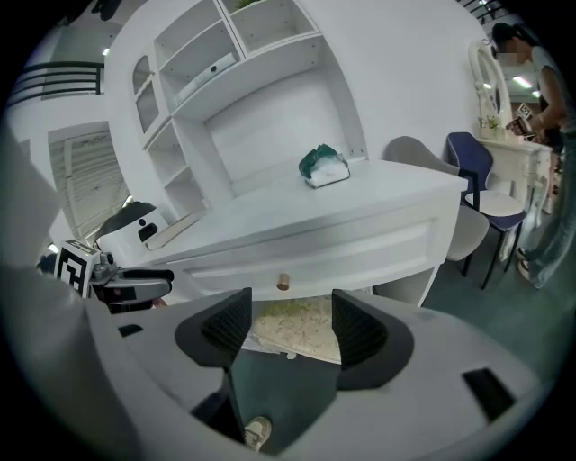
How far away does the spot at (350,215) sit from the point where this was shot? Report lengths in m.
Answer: Approx. 0.159 metres
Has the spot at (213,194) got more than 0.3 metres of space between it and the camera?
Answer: Yes
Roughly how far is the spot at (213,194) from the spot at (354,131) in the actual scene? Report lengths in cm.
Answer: Approx. 69.8 centimetres
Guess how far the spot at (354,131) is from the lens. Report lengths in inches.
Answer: Approx. 17.8 inches
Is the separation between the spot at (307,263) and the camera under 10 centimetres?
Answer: No
